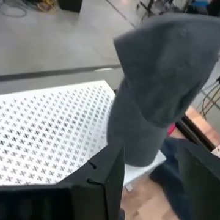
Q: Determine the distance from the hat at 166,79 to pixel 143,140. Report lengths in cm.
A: ~10.8 cm.
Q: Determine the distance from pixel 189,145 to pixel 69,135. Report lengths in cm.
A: ~27.7 cm.
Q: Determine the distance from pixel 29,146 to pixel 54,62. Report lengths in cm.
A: ~203.0 cm.
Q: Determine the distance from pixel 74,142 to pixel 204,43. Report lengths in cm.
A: ~24.5 cm.
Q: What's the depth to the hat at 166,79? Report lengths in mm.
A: ~220 mm.
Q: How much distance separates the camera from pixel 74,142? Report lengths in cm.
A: ~33.7 cm.
